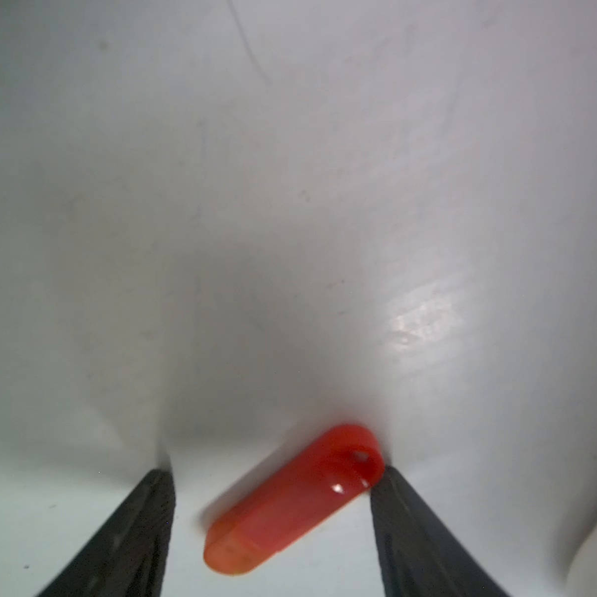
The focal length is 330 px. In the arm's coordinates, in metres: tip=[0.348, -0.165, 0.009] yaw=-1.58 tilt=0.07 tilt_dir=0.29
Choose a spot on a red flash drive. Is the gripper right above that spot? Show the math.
Red flash drive: pixel (295, 504)
Spot straight below the gripper: (278, 484)
Gap right in the image ≈ 0.004 m
Gap up in the image ≈ 0.000 m
Image right, in the arm's axes = (cos(yaw), sin(yaw)) = (cos(-1.58), sin(-1.58)) = (-0.009, -1.000)
Image up, in the arm's axes = (-sin(yaw), cos(yaw)) = (1.000, -0.009)
Move = gap right · image right + gap up · image up = 0.004 · (-0.009, -1.000) + 0.000 · (1.000, -0.009) = (0.000, -0.004) m
Target = tip + move = (0.348, -0.165) + (0.000, -0.004) = (0.348, -0.169) m
Distance to move = √(0.000² + (-0.004)²) = 0.004 m
Lined up (within 0.02 m)? 0.004 < 0.02, so yes
